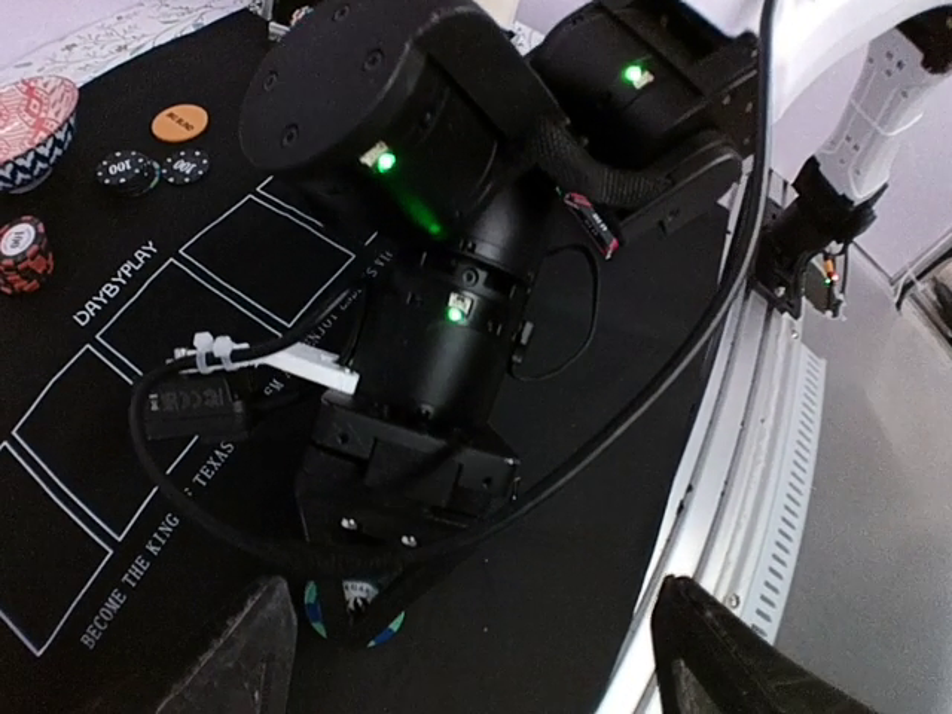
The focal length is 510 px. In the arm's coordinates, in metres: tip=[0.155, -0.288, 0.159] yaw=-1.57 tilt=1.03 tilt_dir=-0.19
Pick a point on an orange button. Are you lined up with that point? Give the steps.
Orange button: pixel (180, 122)
Spot straight below the gripper: (398, 618)
Gap right in the picture ≈ -0.204 m
Gap up in the picture ≈ 0.333 m
Picture right, in the arm's axes = (cos(yaw), sin(yaw)) = (cos(-1.57), sin(-1.57)) = (0.001, -1.000)
Picture up, in the arm's axes = (-sin(yaw), cos(yaw)) = (1.000, 0.001)
Move = gap right × picture right + gap up × picture up = -0.204 × (0.001, -1.000) + 0.333 × (1.000, 0.001) = (0.333, 0.204) m
Target = tip + move = (0.155, -0.288) + (0.333, 0.204) = (0.488, -0.084) m
Distance to move = √(0.333² + 0.204²) = 0.391 m
Lined up (within 0.02 m)? 0.391 ≥ 0.02, so no
